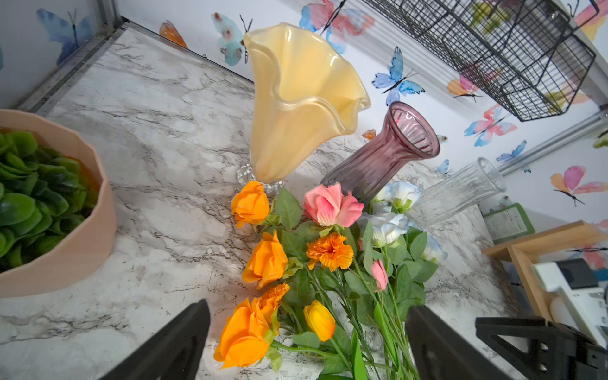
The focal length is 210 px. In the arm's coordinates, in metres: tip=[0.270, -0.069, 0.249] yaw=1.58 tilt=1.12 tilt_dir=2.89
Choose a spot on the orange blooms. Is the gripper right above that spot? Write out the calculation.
Orange blooms: pixel (266, 260)
Spot straight below the gripper: (230, 332)
Gap right in the image ≈ 0.036 m
Gap up in the image ≈ 0.081 m
Image right, in the arm's axes = (cos(yaw), sin(yaw)) = (cos(1.58), sin(1.58)) = (-0.009, 1.000)
Image up, in the arm's axes = (-sin(yaw), cos(yaw)) = (-1.000, -0.009)
Move = gap right * image right + gap up * image up = 0.036 * (-0.009, 1.000) + 0.081 * (-1.000, -0.009) = (-0.081, 0.035) m
New position = tip + move = (0.270, -0.069) + (-0.081, 0.035) = (0.189, -0.034) m
Length of the move = sqrt((-0.081)^2 + 0.035^2) = 0.088 m
Lined up (within 0.02 m)? 0.088 >= 0.02, so no
